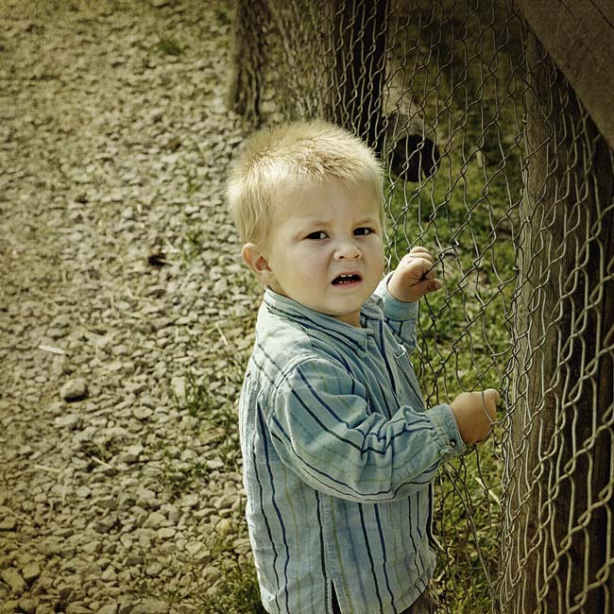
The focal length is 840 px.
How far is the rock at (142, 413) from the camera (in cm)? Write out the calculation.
Edges: (132, 413), (152, 413)
True size ≈ 8.0 cm
Apparent size = 152 − 132 = 20 px
Distance from the camera = focal length × true size ÷ apparent size = 840 × 8.0 ÷ 20 = 336.0 cm
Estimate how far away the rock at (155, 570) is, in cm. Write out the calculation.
Edges: (160, 562), (148, 576)
True size ≈ 5.9 cm
Apparent size = √((160 − 148)² + (576 − 562)²) = 18 px
Distance from the camera = focal length × true size ÷ apparent size = 840 × 5.9 ÷ 18 = 275.3 cm
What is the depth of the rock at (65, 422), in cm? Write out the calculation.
Edges: (53, 423), (81, 420)
True size ≈ 10.9 cm
Apparent size = √((81 − 53)² + (423 − 420)²) = 28 px
Distance from the camera = focal length × true size ÷ apparent size = 840 × 10.9 ÷ 28 = 327.0 cm
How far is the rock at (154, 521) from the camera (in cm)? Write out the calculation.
Edges: (145, 521), (165, 521)
True size ≈ 7.2 cm
Apparent size = 165 − 145 = 20 px
Distance from the camera = focal length × true size ÷ apparent size = 840 × 7.2 ÷ 20 = 302.4 cm
